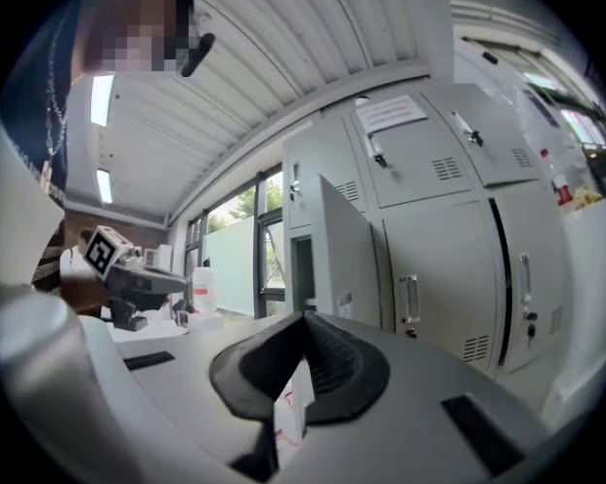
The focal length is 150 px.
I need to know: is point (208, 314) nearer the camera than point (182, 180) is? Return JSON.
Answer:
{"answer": true}
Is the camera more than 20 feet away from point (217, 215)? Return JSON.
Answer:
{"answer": false}
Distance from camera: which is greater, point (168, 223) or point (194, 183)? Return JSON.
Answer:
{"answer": "point (168, 223)"}
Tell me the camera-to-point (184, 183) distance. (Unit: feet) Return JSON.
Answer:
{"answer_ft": 7.4}
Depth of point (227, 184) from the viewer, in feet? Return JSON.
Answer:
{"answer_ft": 6.7}
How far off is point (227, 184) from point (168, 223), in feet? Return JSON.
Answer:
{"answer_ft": 9.7}
